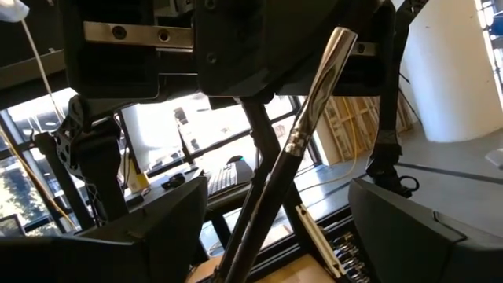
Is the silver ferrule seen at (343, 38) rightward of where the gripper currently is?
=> yes
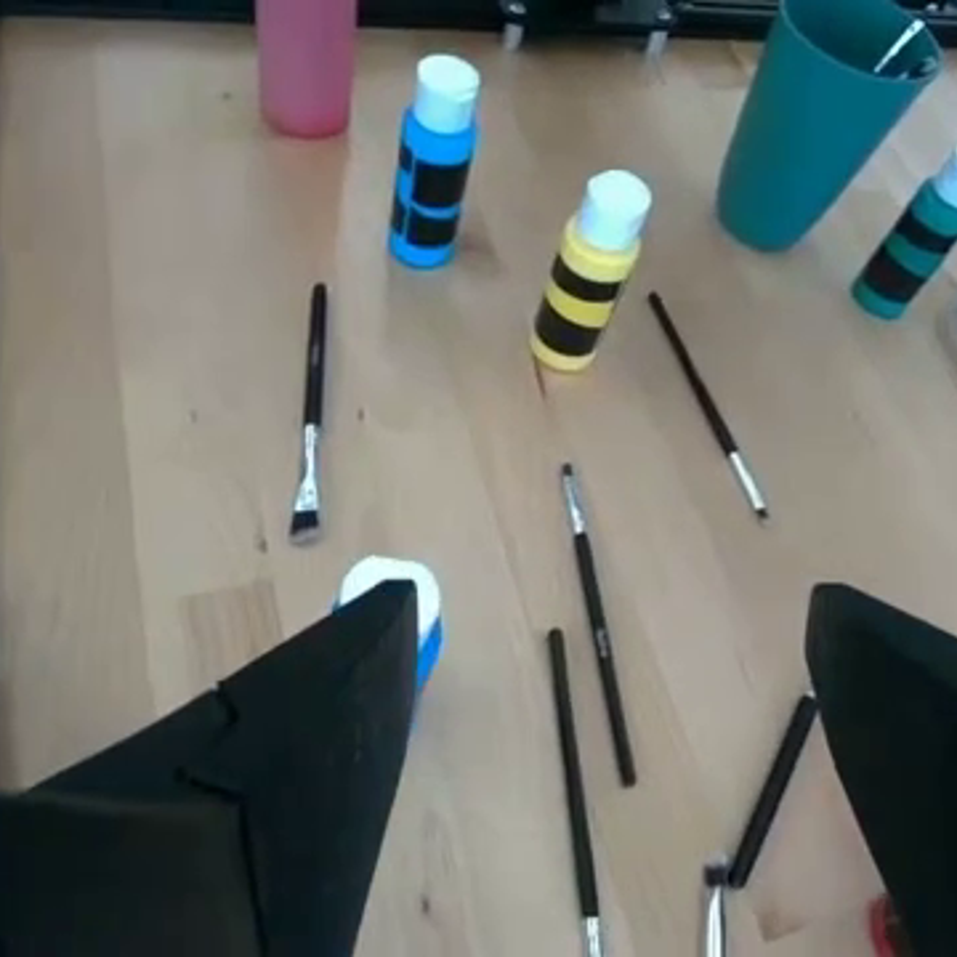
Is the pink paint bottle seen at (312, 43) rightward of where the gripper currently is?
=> no
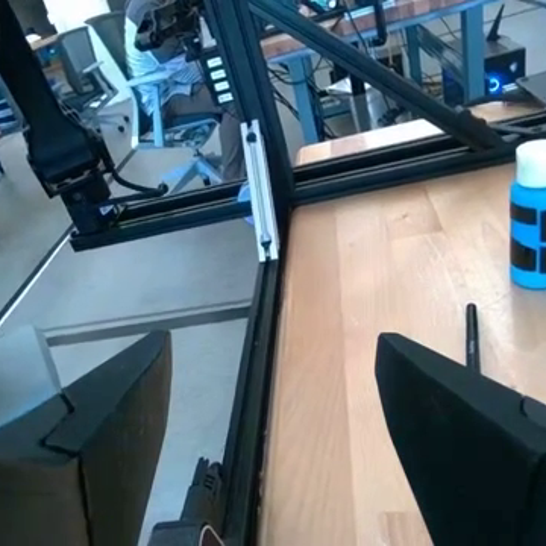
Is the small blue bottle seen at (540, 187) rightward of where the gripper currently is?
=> yes
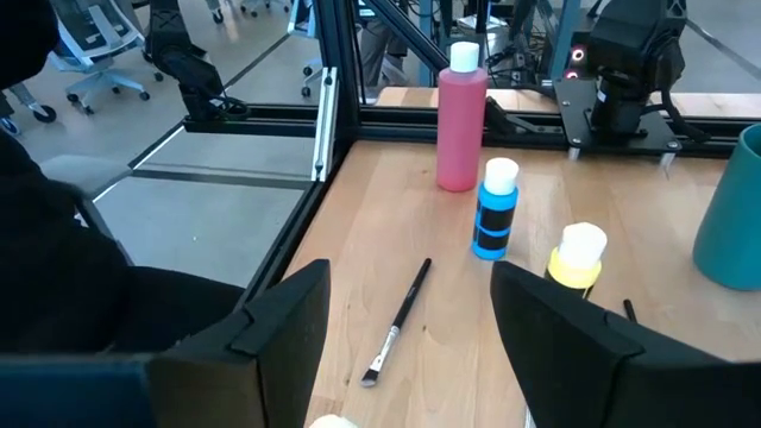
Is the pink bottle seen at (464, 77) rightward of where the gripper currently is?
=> yes
